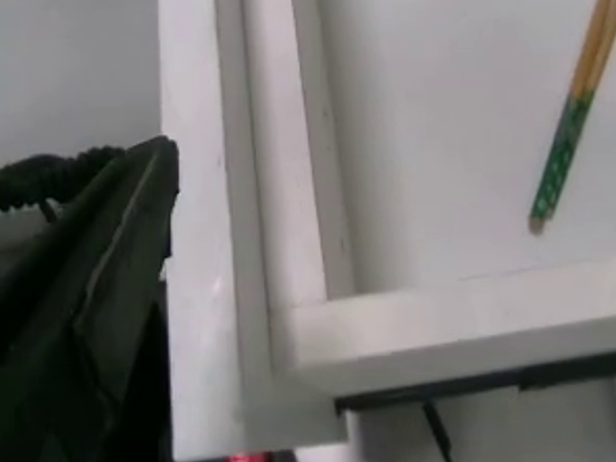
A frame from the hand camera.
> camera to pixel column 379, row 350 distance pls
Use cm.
~20.2 cm
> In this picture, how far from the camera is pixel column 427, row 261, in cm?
~33.3 cm
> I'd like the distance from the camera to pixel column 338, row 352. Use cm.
~20.4 cm
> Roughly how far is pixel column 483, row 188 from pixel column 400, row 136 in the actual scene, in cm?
~5.3 cm
